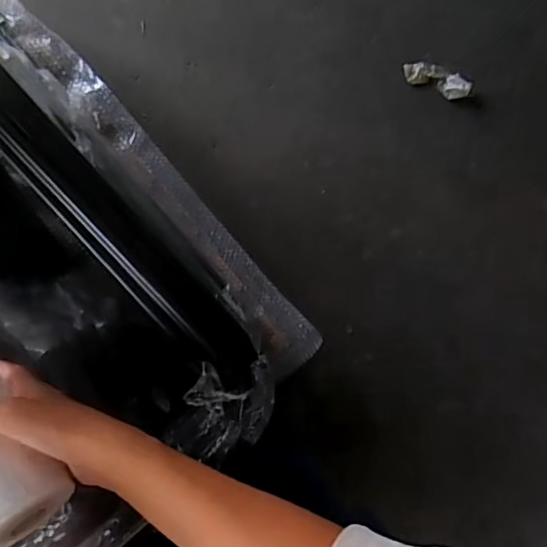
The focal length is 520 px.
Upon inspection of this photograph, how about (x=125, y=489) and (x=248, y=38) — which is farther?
(x=248, y=38)

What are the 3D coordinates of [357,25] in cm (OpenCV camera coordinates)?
(20.3, -59.9, 126.1)

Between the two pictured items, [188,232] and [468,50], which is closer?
[188,232]

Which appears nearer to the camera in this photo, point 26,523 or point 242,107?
point 26,523

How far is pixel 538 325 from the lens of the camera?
4.241ft

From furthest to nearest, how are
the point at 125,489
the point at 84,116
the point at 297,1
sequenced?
the point at 297,1 → the point at 84,116 → the point at 125,489

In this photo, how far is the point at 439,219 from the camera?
1301mm

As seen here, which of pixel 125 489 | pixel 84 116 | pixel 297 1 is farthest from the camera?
pixel 297 1

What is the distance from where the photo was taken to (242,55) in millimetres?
1243

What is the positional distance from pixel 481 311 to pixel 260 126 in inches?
28.26

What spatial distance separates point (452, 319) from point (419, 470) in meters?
0.397

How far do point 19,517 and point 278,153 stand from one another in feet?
3.305

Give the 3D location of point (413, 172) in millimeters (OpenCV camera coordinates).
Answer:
(345, -249, 1283)

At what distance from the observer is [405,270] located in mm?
1317

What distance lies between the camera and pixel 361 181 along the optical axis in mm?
1270

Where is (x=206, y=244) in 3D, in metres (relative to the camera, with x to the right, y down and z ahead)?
(-0.140, -0.059, 1.084)

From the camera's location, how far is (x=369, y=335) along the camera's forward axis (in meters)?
1.231

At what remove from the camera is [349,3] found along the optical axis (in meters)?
1.243

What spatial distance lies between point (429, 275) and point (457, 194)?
0.694ft

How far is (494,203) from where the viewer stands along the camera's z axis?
4.334 ft

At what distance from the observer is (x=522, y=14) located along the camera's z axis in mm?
1225

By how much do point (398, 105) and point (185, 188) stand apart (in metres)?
0.587

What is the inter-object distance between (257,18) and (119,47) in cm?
33.6
